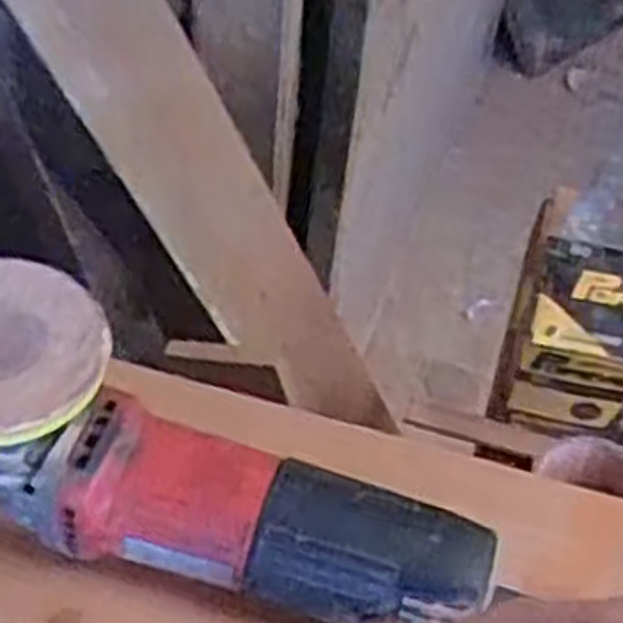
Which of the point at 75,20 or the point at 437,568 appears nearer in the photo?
the point at 437,568

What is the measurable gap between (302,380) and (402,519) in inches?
15.98

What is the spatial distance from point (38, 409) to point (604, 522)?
11.26 inches

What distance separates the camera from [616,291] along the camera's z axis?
2.554 ft

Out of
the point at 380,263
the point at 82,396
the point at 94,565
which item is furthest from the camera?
the point at 380,263

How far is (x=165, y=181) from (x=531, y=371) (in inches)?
12.03

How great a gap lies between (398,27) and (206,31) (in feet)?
0.954

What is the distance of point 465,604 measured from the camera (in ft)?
1.503

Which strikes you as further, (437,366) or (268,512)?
(437,366)

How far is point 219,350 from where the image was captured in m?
0.879

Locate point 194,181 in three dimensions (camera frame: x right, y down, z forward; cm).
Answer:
(-9.0, -9.9, 88.0)

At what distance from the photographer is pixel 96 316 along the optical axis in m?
0.464

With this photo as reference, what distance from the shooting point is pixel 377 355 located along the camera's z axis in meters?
1.931

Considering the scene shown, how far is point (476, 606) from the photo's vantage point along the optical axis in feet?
1.507

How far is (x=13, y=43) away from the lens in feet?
2.540

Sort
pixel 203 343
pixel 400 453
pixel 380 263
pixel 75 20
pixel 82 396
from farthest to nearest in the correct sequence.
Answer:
pixel 380 263, pixel 203 343, pixel 75 20, pixel 400 453, pixel 82 396

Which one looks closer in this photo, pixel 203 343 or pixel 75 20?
pixel 75 20

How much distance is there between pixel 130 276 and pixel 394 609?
1.619ft

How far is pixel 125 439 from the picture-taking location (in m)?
0.482

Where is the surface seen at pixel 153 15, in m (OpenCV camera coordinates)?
(-0.115, -0.214, 0.838)

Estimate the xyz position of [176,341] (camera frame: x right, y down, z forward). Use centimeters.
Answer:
(-10.6, 2.4, 88.6)

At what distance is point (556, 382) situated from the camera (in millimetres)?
774

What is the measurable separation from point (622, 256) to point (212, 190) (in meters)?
0.318
